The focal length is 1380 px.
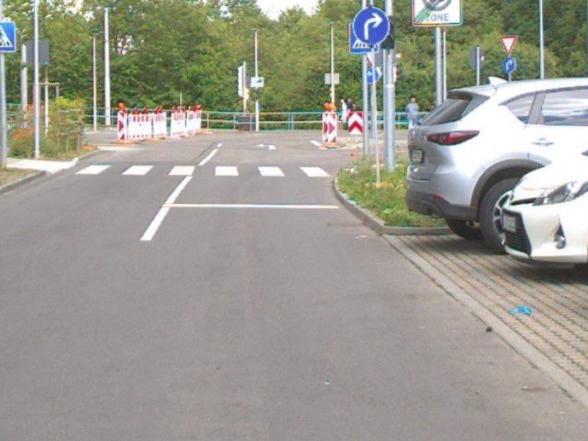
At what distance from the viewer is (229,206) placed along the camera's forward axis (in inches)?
827

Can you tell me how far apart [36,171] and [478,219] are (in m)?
18.0

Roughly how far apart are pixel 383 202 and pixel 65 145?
19.8 metres

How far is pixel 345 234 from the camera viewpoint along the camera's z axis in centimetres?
1673

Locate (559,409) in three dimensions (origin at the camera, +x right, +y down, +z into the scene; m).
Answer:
(1.33, 0.89, 7.03)

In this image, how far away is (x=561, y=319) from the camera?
384 inches

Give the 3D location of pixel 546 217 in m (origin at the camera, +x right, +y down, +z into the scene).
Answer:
(2.09, -0.03, 11.52)

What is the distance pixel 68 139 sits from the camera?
36.7m

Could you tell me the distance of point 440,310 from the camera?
34.1 feet

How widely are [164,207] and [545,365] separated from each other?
12.8 meters

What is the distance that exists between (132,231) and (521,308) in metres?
7.46

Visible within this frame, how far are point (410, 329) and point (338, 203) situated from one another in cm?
1238

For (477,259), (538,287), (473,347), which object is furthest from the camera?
(477,259)

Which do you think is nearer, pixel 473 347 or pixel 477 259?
pixel 473 347

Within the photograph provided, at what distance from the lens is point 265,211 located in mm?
20207

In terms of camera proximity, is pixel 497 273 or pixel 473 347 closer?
pixel 473 347

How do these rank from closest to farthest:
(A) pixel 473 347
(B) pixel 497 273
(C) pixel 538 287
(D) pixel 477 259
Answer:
(A) pixel 473 347 < (C) pixel 538 287 < (B) pixel 497 273 < (D) pixel 477 259

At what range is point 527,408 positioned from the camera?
23.3 feet

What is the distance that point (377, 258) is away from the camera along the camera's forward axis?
14067 millimetres

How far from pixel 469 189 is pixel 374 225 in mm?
3998

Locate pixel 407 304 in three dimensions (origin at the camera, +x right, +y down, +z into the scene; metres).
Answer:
(0.88, 0.62, 10.79)

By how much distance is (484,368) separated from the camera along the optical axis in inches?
322

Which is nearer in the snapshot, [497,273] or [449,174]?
[497,273]
